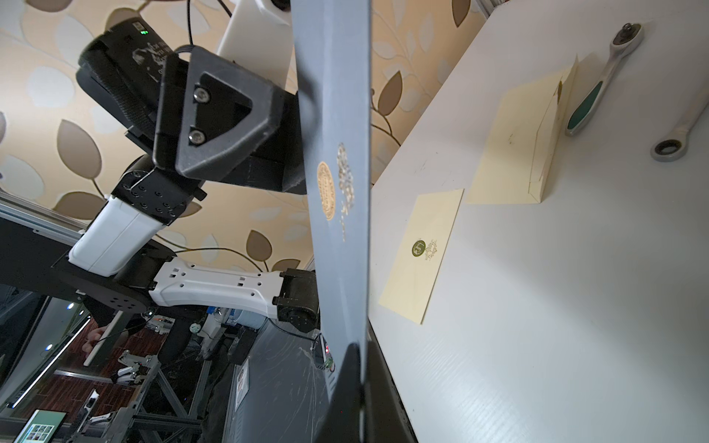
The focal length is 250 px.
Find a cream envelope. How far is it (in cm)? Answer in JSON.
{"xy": [419, 256], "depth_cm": 43.2}
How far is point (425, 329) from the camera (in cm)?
35.8
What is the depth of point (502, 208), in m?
0.348
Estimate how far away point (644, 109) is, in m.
0.266
